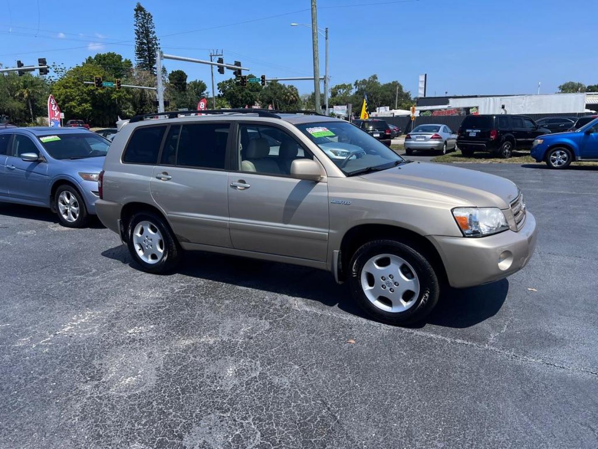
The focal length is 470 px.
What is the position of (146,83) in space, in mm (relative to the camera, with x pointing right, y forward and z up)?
(-21679, 66625, 19968)

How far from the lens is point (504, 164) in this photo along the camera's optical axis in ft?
55.6

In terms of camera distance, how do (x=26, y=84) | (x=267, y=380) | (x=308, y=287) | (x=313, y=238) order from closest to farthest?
(x=267, y=380) < (x=313, y=238) < (x=308, y=287) < (x=26, y=84)

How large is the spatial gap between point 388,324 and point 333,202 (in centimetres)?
118

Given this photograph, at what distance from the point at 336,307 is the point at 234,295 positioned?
1108 mm

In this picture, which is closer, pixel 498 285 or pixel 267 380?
pixel 267 380

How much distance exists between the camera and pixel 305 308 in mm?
4531

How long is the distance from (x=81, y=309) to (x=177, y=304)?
3.08 ft

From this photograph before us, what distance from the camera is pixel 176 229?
17.1 ft

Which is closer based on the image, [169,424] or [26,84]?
[169,424]

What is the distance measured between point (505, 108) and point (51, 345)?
52904mm

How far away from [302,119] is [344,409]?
9.51ft

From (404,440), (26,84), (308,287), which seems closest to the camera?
(404,440)

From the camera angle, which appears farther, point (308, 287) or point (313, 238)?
point (308, 287)

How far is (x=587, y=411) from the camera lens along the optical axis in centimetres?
289

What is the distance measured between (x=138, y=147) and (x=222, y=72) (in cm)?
2949

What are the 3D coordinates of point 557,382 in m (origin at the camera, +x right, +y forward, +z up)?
(1.78, 3.22, -1.08)

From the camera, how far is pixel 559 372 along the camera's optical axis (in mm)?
3336

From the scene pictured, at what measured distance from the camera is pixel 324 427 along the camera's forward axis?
2834 millimetres

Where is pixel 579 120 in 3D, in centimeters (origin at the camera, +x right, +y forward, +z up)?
(1309, 2189, 486)

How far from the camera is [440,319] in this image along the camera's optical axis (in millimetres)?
4238

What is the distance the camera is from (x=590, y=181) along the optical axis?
12.2 metres

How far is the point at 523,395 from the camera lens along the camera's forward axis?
3082 millimetres
